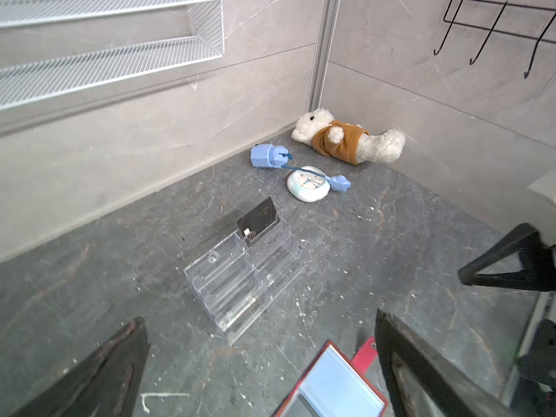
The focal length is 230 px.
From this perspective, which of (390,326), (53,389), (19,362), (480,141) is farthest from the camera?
(480,141)

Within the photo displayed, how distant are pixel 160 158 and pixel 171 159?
31 millimetres

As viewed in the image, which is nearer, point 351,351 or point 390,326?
point 390,326

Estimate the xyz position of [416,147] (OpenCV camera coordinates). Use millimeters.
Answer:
(398, -168, 697)

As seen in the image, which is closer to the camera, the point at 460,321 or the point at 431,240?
the point at 460,321

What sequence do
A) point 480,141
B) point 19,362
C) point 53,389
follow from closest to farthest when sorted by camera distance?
point 53,389, point 19,362, point 480,141

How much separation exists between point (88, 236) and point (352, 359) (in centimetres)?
56.8

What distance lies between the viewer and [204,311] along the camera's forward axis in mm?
413

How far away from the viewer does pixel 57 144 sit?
16.49 inches

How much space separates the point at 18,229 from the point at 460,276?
75.7 centimetres

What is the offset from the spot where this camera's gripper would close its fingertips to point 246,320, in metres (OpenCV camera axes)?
(-0.050, 0.136, 0.318)

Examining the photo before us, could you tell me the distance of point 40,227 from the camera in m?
0.47

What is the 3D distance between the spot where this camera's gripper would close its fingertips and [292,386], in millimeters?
335

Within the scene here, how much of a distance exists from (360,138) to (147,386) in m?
0.66

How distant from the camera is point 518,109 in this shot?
1.692 feet

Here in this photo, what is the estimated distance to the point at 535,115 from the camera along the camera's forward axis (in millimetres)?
502

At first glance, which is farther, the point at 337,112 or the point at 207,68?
the point at 337,112

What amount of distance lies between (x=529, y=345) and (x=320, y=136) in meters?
0.56

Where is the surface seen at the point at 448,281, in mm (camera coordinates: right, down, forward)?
(339, 136, 496)

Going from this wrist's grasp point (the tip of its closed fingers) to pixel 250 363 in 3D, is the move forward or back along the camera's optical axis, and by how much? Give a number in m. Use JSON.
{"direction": "forward", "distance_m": 0.279}

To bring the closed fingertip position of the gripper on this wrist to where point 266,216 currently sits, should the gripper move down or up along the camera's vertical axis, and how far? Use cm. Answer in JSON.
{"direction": "up", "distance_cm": 3.3}

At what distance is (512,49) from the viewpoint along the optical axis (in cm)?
48.1

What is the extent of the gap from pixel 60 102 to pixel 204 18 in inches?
11.86

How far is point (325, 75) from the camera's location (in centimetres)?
80.3

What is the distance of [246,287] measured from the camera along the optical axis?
0.45 meters

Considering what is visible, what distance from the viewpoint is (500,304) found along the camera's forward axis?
0.47 m

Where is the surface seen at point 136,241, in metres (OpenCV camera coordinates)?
(-0.309, 0.066, 0.490)
